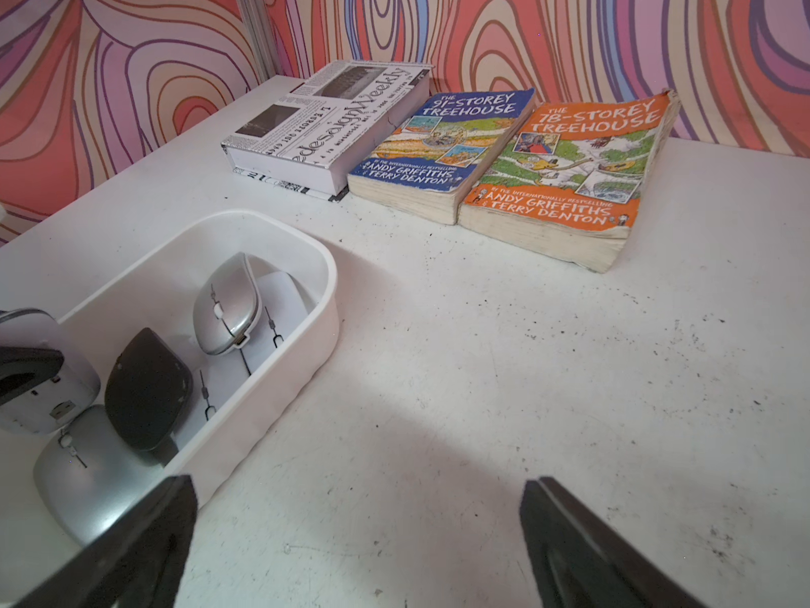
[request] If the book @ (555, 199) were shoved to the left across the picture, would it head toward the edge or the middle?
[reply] the middle
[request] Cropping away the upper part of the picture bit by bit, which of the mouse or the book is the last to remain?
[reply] the mouse
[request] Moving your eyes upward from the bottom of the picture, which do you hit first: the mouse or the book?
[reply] the mouse
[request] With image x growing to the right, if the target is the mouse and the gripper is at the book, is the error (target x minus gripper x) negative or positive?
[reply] negative
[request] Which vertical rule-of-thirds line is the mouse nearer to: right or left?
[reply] left
